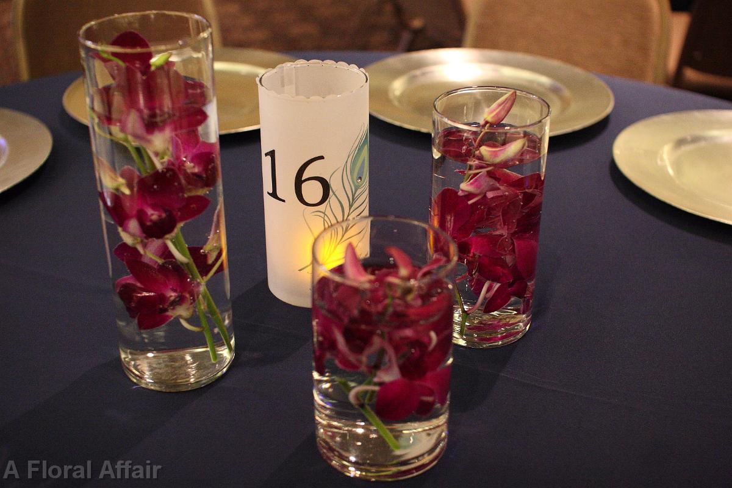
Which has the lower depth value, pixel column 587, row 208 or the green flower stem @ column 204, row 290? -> The green flower stem @ column 204, row 290.
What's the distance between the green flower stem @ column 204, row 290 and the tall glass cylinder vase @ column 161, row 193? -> 10 centimeters.
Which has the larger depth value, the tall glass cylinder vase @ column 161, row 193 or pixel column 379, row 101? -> Pixel column 379, row 101.
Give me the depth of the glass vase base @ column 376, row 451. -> 89 centimeters.
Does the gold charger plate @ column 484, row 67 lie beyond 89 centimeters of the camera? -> Yes.
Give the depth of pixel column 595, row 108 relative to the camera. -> 144 centimeters.
